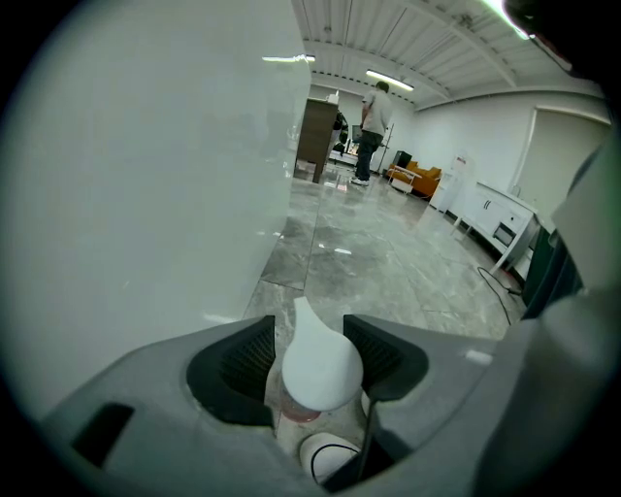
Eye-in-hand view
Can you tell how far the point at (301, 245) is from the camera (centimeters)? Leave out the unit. 55.7
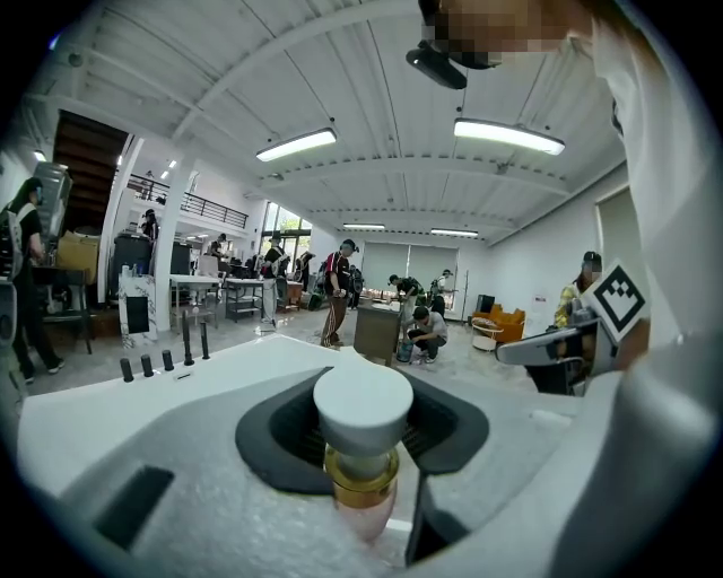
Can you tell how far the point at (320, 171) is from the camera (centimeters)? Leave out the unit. 239.8
